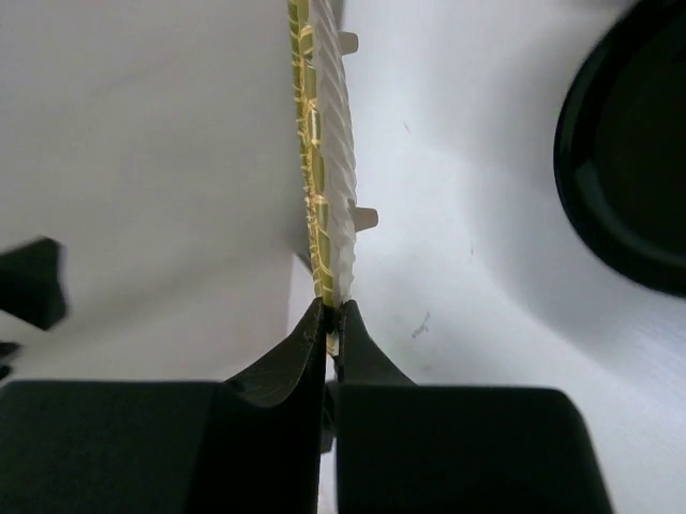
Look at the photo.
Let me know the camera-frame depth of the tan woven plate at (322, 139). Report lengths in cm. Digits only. 11.7
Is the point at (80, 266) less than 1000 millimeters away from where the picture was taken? Yes.
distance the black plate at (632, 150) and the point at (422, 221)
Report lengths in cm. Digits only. 19.5
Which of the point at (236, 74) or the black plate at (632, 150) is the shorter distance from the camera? black plate at (632, 150)
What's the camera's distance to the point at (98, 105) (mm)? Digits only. 497
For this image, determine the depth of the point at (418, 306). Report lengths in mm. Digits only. 408
